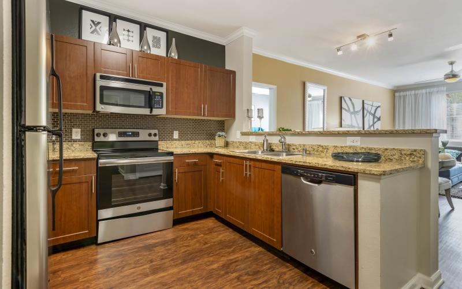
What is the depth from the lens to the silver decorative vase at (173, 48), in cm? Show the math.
Opposite edges: (173, 37), (173, 58)
True size across the line of sight ≈ 27.3 cm
Apparent size = 58 − 37 = 21 px
Focal length ≈ 240 px
Depth = focal length × true size / apparent size = 240 × 27.3 / 21 = 312.0 cm
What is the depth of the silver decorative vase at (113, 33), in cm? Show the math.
Opposite edges: (115, 22), (111, 45)
True size across the line of sight ≈ 26.4 cm
Apparent size = √((115 − 111)² + (45 − 22)²) = 23 px
Depth = focal length × true size / apparent size = 240 × 26.4 / 23 = 275.5 cm
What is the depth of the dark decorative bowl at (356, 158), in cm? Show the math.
Opposite edges: (331, 157), (381, 157)
True size across the line of sight ≈ 37.5 cm
Apparent size = 381 − 331 = 50 px
Depth = focal length × true size / apparent size = 240 × 37.5 / 50 = 180.0 cm
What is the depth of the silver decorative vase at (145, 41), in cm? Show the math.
Opposite edges: (145, 30), (145, 52)
True size across the line of sight ≈ 27.6 cm
Apparent size = 52 − 30 = 22 px
Depth = focal length × true size / apparent size = 240 × 27.6 / 22 = 301.1 cm
